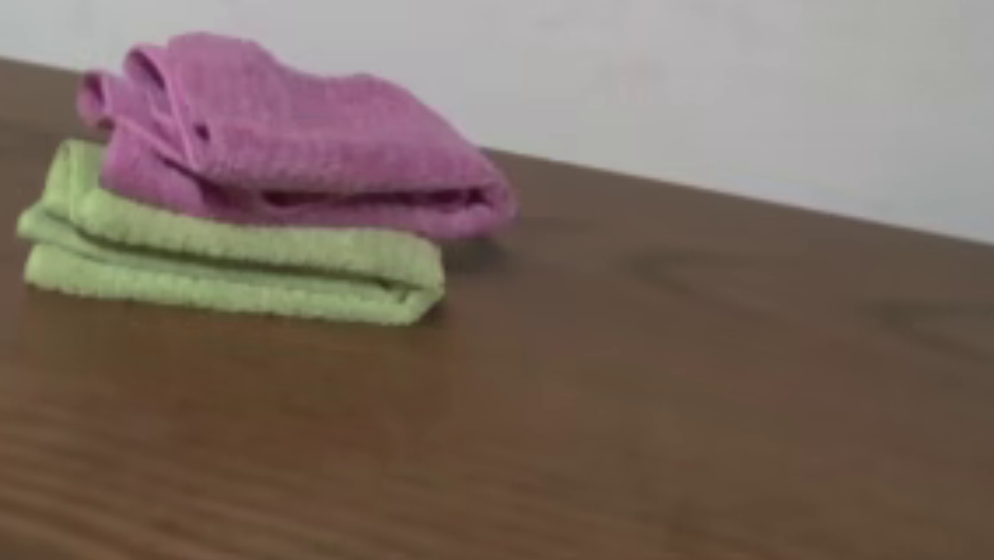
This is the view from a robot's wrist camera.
**Which side border of the image, right or left, has less space between it and the cloth at (124,250)?
[A] right
[B] left**
B

**After mirroring the image left-to-right, is the purple towel at (257,145) on the left or right side?
[A] left
[B] right**
B

**Which way should the camera turn, left or right, for the cloth at (124,250) to still be visible after whatever is at the centre of the current view has left the frame?
[A] right
[B] left**
B

